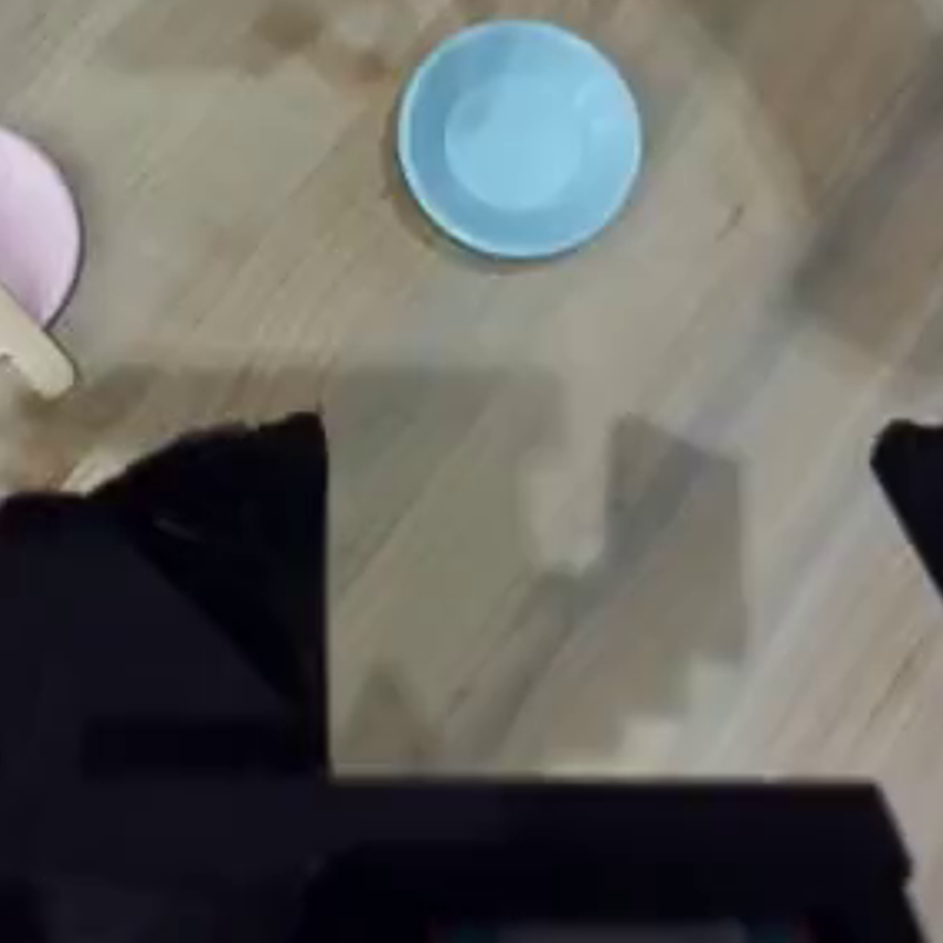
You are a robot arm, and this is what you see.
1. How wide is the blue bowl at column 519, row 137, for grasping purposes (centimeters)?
7.8 centimeters
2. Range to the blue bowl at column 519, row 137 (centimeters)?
Depth: 39.8 centimeters.
